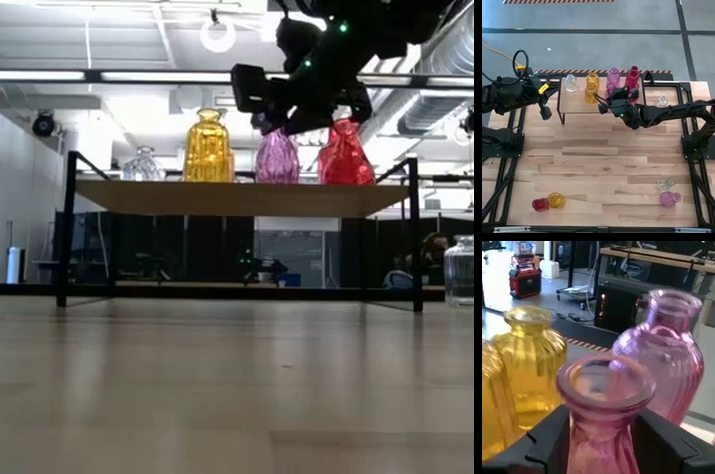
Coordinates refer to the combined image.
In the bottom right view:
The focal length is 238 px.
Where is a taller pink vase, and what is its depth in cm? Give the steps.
Position in the image: (673, 351)
Edge pixels: (626, 330), (703, 370)
Size in pixels = √((703 - 626)² + (370 - 330)²) = 87 px
Real size ≈ 5.5 cm
Depth = focal length × real size / size in pixels = 238 × 5.5 / 87 = 15.0 cm
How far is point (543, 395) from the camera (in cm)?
19.7
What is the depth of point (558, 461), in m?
0.073
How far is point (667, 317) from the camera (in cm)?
13.4
